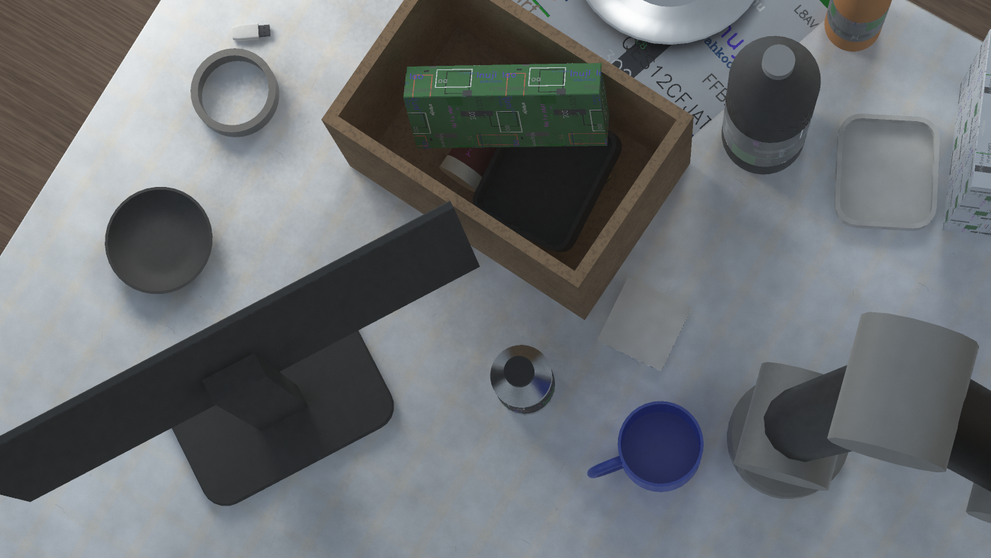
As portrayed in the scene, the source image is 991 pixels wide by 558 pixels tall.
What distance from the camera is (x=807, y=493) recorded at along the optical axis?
2395 mm

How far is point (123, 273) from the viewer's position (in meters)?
2.492

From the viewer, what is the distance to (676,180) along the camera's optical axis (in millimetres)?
2465

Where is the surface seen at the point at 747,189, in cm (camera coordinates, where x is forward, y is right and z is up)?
(248.0, 26.4, 9.4)

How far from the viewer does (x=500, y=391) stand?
2.367 m

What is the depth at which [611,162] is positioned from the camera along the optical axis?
94.90 inches

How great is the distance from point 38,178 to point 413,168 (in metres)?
1.177

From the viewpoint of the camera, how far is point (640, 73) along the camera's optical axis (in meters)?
2.507

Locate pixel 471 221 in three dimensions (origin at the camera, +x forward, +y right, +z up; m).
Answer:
(2.301, -0.024, 0.055)

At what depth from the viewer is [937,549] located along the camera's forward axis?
2409 millimetres

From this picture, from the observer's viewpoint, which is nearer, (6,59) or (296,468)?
(296,468)

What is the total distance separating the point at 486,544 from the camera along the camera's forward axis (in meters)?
2.439

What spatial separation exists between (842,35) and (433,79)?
44.8 cm

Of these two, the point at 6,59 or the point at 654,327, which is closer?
the point at 654,327

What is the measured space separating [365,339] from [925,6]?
1163 mm

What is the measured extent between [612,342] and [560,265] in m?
0.221

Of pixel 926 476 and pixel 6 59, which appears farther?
pixel 6 59
